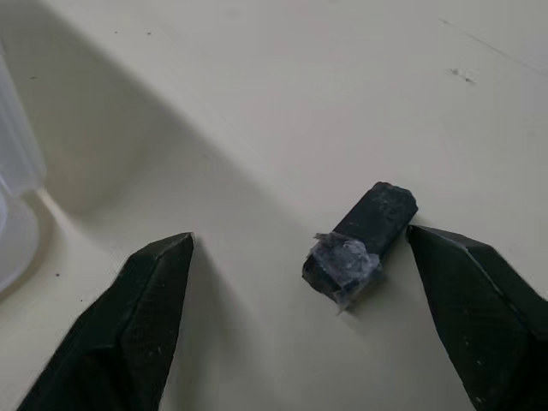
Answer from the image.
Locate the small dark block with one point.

x=360, y=239

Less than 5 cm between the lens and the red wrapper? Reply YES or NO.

not in view

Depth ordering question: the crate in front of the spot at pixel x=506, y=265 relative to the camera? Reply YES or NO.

no crate visible

